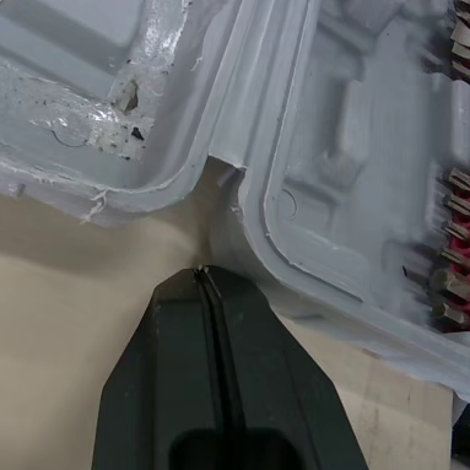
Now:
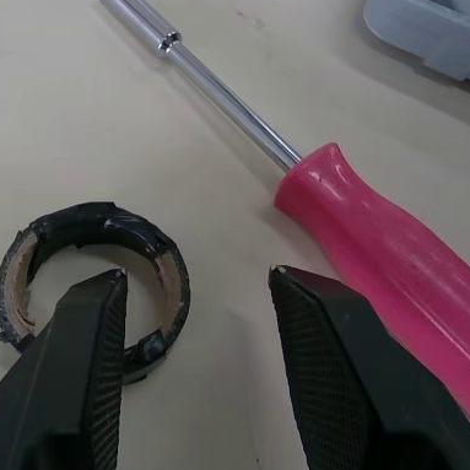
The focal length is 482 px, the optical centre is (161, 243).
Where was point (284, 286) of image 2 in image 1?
on the gripper
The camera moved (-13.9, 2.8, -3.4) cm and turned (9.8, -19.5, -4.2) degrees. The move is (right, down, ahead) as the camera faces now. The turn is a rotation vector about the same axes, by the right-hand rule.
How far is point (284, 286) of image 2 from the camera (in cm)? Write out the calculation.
In image 1: it moves with the camera, so can't triangulate
Estimated depth ≈ 9.1 cm
